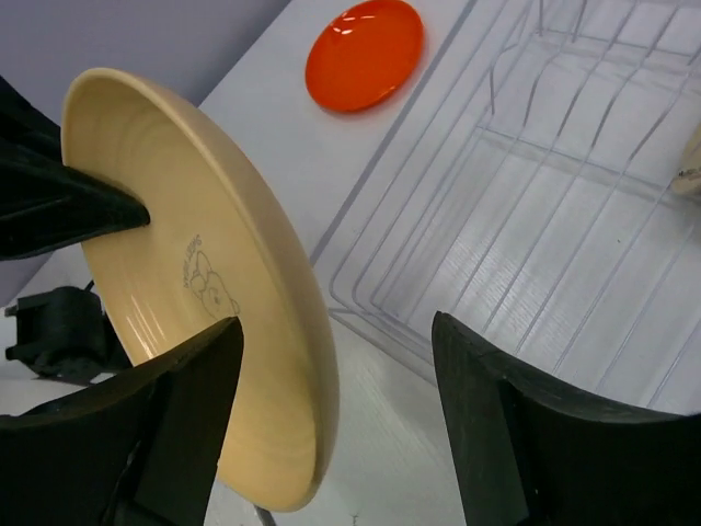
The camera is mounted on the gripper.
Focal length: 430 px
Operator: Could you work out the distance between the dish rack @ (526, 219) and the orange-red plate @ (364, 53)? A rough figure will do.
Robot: The distance is about 29 cm.
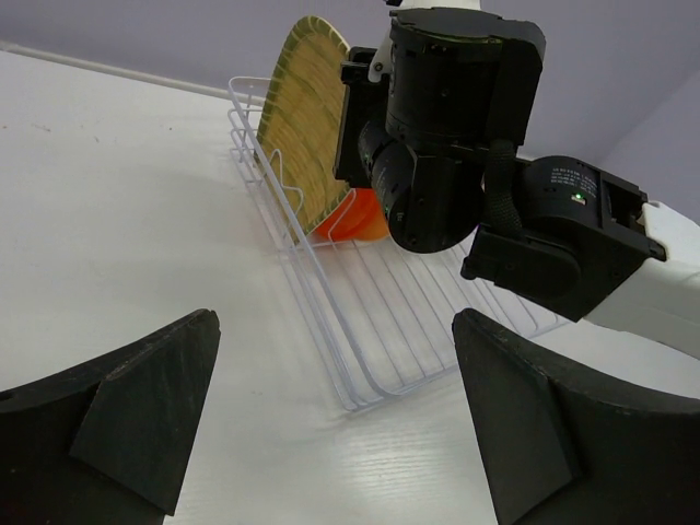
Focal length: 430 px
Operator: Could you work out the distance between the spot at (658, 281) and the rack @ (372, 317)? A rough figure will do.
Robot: The distance is about 33 cm.
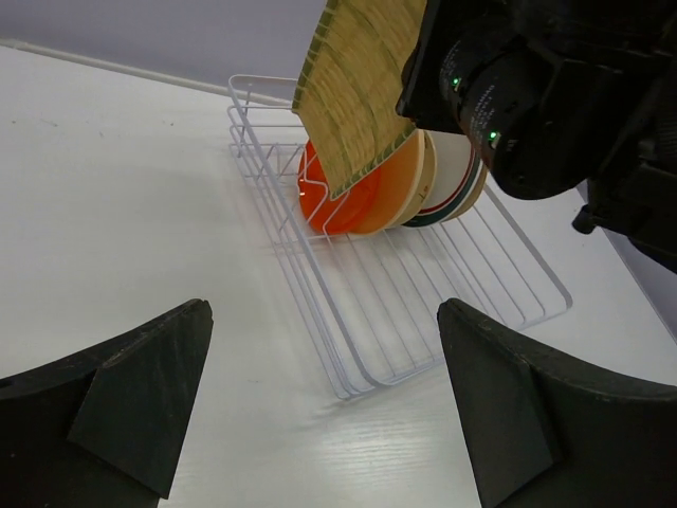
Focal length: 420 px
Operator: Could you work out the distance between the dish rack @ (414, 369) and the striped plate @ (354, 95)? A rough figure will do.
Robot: The distance is about 30 cm.
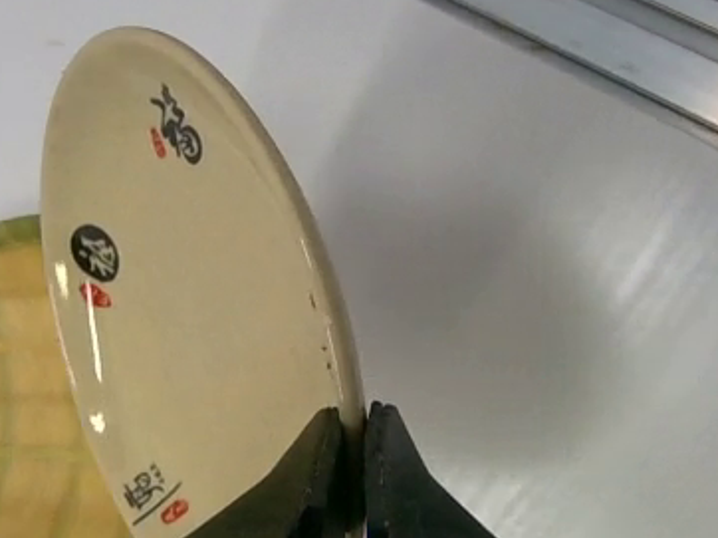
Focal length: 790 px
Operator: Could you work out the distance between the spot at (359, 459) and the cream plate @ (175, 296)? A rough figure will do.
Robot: The distance is about 11 cm.
